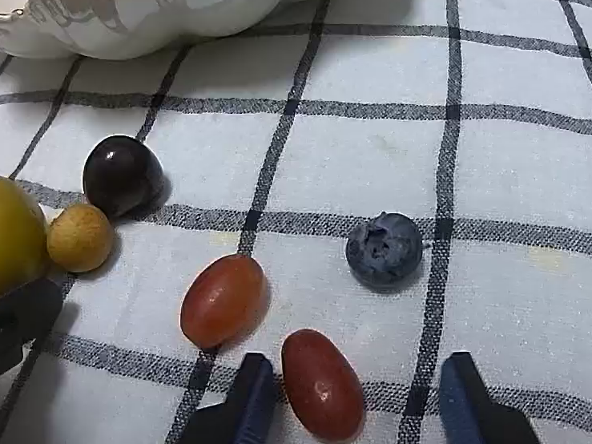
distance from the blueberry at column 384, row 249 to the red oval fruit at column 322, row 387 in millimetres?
41
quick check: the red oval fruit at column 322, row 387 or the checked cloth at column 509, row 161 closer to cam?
red oval fruit
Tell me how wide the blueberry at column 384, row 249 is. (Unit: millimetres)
22
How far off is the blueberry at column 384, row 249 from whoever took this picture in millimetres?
134
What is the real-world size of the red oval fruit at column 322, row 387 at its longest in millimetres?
31
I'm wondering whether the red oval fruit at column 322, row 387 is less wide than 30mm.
Yes.
